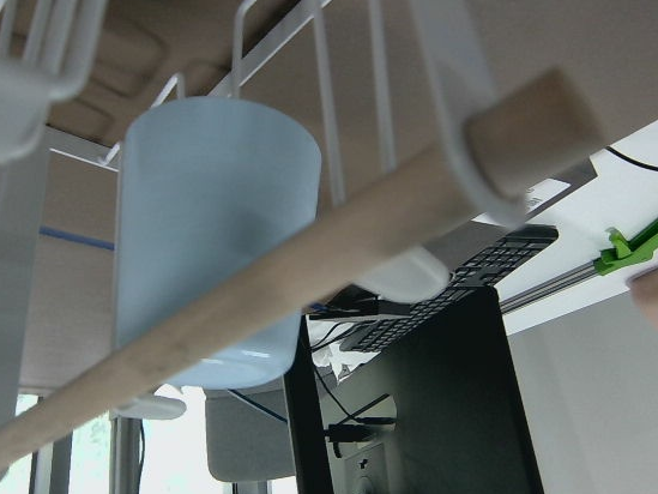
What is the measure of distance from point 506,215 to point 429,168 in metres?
0.01

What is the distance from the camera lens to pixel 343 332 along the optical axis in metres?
0.93

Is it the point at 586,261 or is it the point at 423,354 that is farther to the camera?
the point at 586,261

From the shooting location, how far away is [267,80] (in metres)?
0.29

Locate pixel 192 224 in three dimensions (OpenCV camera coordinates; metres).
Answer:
(-0.041, -0.007, 0.166)

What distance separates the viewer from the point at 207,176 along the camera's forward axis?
170 mm

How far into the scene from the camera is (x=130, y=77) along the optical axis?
0.888ft

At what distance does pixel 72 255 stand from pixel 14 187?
0.16 m

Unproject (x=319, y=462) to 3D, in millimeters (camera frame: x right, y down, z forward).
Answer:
(-11, 243, 634)

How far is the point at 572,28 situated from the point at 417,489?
1.455 feet

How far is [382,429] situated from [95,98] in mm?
480

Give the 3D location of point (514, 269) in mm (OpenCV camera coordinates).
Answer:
(265, 31, 800)

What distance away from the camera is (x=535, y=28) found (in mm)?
284

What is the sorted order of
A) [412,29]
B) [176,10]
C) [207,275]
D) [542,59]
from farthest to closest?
[542,59]
[412,29]
[176,10]
[207,275]

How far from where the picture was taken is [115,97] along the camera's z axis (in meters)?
0.28

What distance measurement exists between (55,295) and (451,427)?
37.2cm

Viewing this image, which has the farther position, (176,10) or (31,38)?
(176,10)

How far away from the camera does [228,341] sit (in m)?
0.12

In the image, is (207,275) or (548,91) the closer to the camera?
(548,91)

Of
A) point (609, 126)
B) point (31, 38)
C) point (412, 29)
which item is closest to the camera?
point (31, 38)

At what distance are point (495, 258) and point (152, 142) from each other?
64.0 centimetres

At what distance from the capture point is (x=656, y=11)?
11.23 inches

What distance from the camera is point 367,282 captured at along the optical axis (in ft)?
0.48
